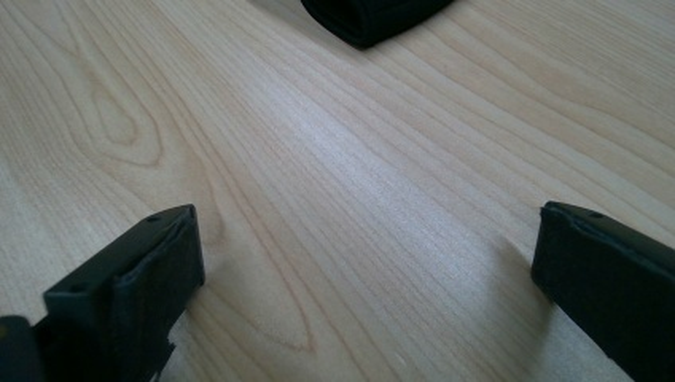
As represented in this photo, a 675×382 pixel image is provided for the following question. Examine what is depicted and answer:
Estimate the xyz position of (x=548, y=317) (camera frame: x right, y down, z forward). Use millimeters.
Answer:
(57, 34, 93)

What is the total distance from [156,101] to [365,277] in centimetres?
9.6

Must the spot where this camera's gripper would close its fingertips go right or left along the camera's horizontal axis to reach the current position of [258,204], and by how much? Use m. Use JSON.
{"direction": "left", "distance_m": 0.033}

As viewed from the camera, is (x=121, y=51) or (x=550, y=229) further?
(x=121, y=51)

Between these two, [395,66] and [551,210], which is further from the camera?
[395,66]

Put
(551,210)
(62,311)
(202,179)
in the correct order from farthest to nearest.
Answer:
(202,179) > (551,210) > (62,311)

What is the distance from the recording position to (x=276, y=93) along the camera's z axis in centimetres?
12.7

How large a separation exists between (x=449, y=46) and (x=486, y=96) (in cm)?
2.8

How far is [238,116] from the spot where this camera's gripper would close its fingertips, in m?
0.06

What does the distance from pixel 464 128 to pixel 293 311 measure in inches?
3.25

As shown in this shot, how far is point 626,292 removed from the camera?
0.201 feet

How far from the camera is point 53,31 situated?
0.459 ft

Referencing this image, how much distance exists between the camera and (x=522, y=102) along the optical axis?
126 millimetres

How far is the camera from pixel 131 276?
56mm

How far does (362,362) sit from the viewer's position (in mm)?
87

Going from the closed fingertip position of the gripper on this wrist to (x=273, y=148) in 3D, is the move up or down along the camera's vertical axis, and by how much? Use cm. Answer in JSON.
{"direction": "up", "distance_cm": 2.0}

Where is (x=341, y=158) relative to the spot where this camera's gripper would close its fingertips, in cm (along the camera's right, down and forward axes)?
(-0.7, -1.7, 0.2)

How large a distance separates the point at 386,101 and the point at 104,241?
0.10 m

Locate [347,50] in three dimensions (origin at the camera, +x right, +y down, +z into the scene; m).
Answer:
(0.004, -0.056, 0.137)

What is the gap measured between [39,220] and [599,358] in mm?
160

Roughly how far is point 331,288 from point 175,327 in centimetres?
4.1

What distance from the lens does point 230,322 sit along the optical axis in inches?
3.52

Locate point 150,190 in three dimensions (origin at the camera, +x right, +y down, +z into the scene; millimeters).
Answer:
(-58, 0, 107)

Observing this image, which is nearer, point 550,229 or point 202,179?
point 550,229

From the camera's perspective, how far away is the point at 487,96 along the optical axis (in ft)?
0.42

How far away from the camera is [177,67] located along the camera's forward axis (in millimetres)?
132

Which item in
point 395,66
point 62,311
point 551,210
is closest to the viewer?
point 62,311
